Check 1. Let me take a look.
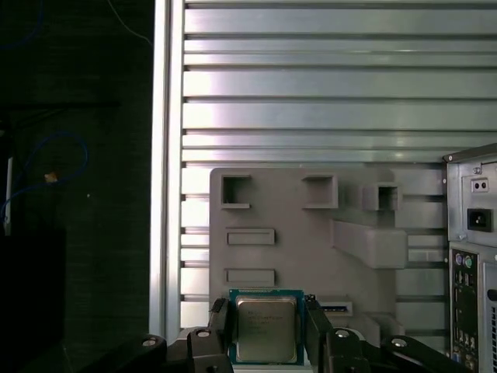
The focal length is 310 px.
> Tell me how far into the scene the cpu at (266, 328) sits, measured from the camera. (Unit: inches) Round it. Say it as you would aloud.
Six inches
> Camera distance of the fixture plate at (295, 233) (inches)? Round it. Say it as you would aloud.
Fourteen inches
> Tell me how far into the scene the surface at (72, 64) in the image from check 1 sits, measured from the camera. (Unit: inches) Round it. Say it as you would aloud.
Fifty inches
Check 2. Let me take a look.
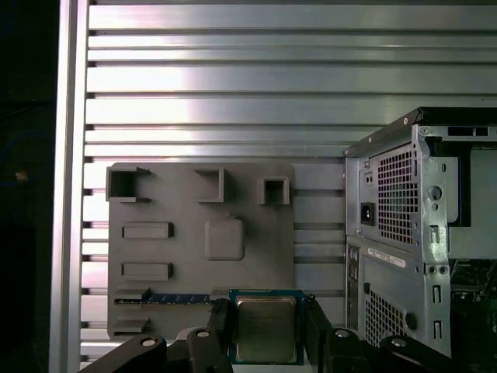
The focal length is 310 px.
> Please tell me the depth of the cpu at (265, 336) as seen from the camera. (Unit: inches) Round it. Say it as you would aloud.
Six inches
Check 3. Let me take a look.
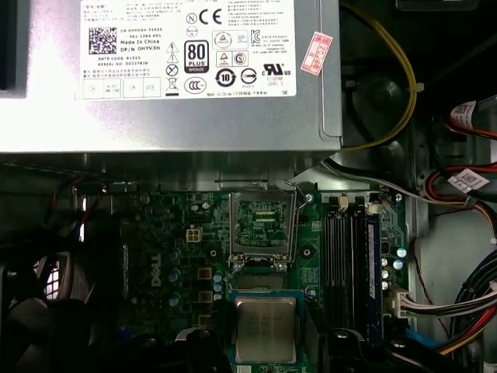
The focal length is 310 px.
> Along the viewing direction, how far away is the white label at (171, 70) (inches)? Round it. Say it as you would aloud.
Four inches
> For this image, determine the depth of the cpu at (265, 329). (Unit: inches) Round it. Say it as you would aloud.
Six inches
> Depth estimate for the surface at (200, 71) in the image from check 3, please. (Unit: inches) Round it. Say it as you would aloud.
Four inches
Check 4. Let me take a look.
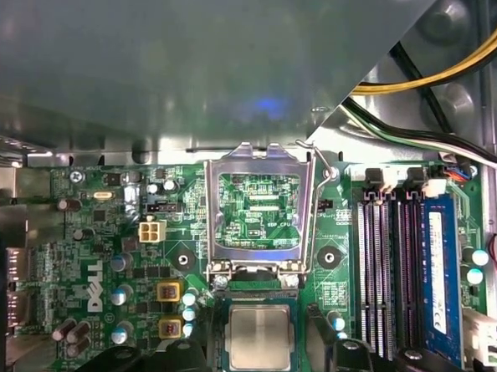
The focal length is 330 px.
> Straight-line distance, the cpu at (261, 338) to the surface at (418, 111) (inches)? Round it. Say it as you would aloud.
Six inches
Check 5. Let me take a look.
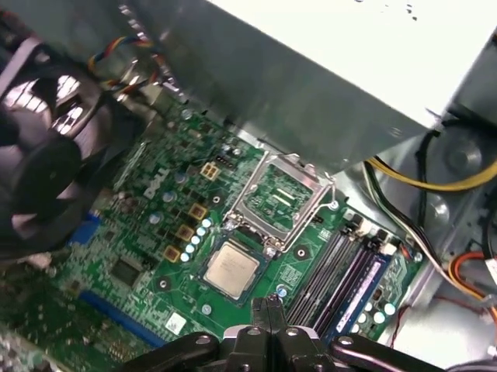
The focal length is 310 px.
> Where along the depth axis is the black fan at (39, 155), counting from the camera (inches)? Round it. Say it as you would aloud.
Five inches
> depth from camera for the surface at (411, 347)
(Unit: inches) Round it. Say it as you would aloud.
Nine inches
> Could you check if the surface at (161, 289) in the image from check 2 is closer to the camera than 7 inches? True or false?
False
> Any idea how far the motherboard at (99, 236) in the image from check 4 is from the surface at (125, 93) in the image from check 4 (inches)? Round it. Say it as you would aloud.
Four inches
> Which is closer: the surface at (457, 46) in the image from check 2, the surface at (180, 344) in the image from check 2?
The surface at (180, 344) in the image from check 2
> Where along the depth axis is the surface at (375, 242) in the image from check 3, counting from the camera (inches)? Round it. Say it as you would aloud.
Nine inches
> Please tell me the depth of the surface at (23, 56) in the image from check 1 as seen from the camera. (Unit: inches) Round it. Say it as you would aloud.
Fifty inches
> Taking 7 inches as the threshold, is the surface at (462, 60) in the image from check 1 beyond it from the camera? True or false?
True
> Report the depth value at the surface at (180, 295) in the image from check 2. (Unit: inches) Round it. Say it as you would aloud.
Fourteen inches
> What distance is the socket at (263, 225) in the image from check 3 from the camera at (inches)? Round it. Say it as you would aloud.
Ten inches
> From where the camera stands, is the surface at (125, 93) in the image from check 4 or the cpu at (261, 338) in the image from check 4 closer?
The surface at (125, 93) in the image from check 4
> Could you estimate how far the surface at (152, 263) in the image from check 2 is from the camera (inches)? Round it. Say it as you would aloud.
Fourteen inches
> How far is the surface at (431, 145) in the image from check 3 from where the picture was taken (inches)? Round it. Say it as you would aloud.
Eight inches
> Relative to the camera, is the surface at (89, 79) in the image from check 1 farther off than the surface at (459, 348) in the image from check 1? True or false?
True
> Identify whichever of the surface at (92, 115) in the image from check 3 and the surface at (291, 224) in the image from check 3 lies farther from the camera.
The surface at (291, 224) in the image from check 3
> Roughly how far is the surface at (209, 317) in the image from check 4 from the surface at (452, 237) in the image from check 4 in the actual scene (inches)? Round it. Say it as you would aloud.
Four inches
